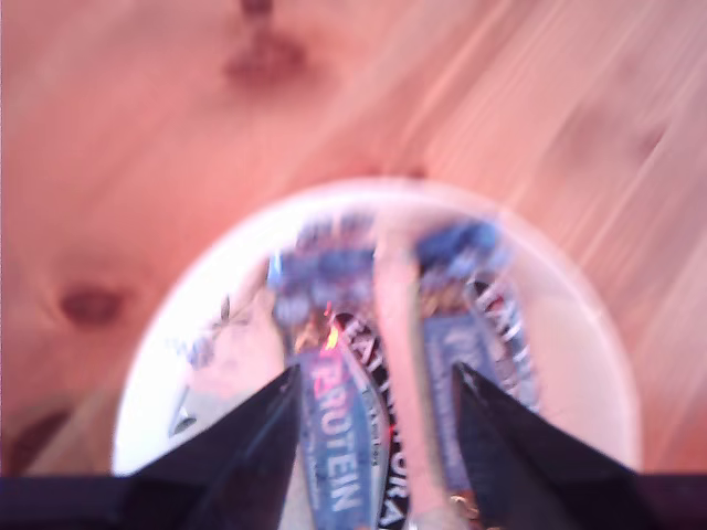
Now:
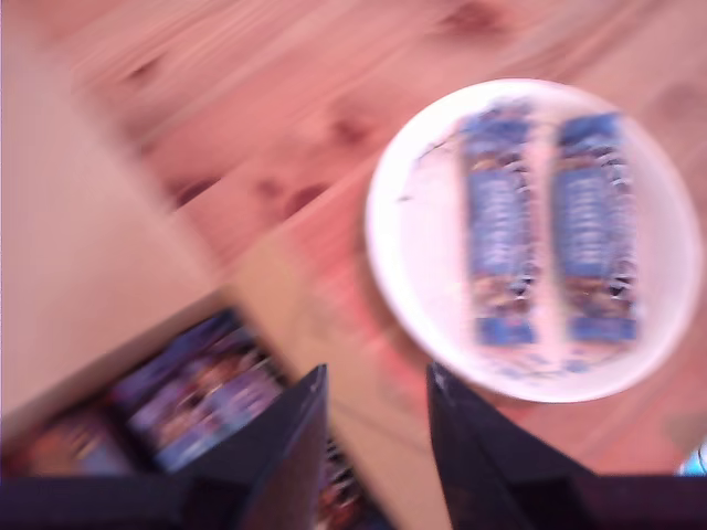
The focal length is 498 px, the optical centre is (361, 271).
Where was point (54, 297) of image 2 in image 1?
out of view
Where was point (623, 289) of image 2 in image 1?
hidden
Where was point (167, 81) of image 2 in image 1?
out of view
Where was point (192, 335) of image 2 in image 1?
out of view
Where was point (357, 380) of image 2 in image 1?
out of view
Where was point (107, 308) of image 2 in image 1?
out of view
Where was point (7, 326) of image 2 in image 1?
out of view
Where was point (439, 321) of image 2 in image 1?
out of view
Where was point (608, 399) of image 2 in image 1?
out of view
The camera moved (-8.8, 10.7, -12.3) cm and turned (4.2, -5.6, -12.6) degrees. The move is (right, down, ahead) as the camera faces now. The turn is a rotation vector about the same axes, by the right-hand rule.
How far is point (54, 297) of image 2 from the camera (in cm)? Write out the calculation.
Match in image 1: out of view, so can't triangulate
Depth by eye ≈ 19.7 cm
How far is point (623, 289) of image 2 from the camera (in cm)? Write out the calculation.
Match in image 1: hidden, so can't triangulate
Depth by eye ≈ 29.8 cm
